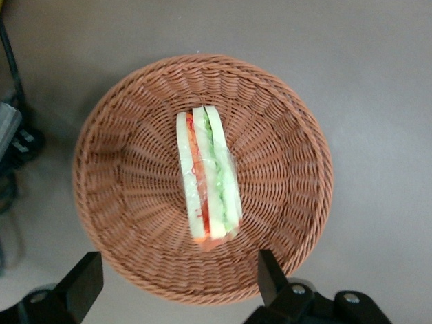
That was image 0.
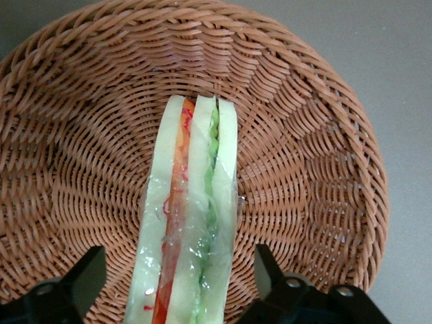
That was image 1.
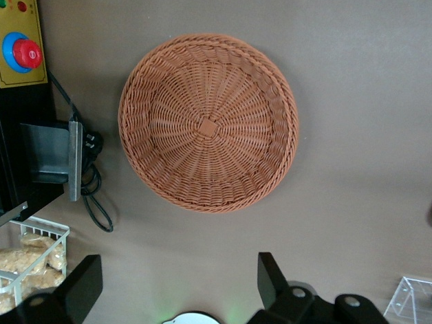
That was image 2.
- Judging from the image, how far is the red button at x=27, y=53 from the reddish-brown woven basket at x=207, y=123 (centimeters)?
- 29.1 centimetres
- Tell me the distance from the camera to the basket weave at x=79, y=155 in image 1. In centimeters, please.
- 21.5 centimetres
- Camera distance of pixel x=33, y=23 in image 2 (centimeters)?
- 43.0 centimetres
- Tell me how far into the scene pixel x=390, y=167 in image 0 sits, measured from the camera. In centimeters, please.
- 34.1 centimetres
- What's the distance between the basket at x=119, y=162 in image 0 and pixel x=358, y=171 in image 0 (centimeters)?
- 30.7 centimetres
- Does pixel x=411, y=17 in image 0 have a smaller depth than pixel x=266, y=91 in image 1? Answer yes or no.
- no
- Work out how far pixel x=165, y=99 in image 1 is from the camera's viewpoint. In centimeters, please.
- 20.5 centimetres
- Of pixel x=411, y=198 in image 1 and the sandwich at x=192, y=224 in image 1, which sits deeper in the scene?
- pixel x=411, y=198 in image 1
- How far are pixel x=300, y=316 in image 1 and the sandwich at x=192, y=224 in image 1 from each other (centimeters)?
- 6.5 centimetres
